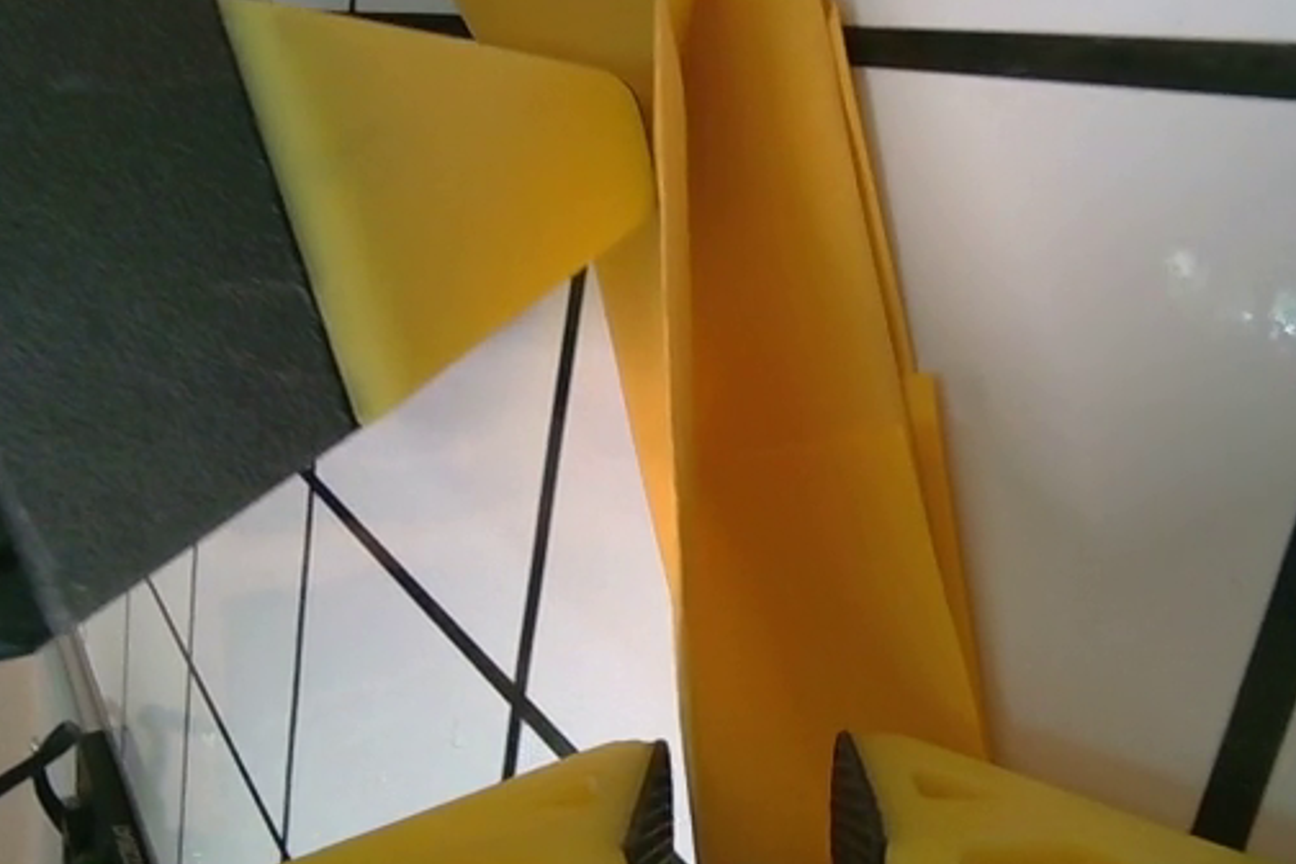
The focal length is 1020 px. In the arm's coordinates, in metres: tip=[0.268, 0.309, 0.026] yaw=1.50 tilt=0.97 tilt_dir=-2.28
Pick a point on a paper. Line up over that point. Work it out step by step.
Paper: pixel (788, 453)
Spot straight below the gripper: (818, 771)
Gap right in the image ≈ -0.003 m
Gap up in the image ≈ 0.031 m
Image right, in the arm's axes = (cos(yaw), sin(yaw)) = (cos(1.50), sin(1.50)) = (0.071, 0.997)
Image up, in the arm's axes = (-sin(yaw), cos(yaw)) = (-0.997, 0.071)
Move = gap right * image right + gap up * image up = -0.003 * (0.071, 0.997) + 0.031 * (-0.997, 0.071) = (-0.031, -0.001) m
New position = tip + move = (0.268, 0.309) + (-0.031, -0.001) = (0.237, 0.308) m
Length of the move = sqrt((-0.031)^2 + (-0.001)^2) = 0.031 m
Lined up already (within 0.02 m)? 0.031 >= 0.02, so no
